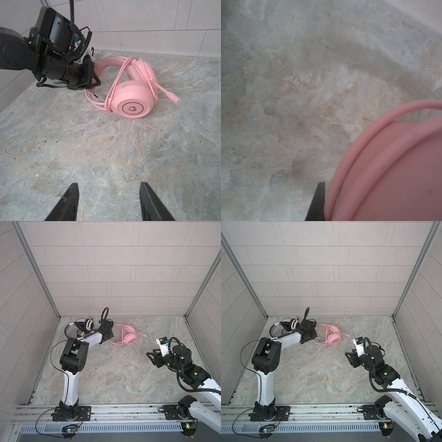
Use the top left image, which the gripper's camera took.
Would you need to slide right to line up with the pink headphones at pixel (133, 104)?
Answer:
Yes
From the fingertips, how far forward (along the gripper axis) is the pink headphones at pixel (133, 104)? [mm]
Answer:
221 millimeters
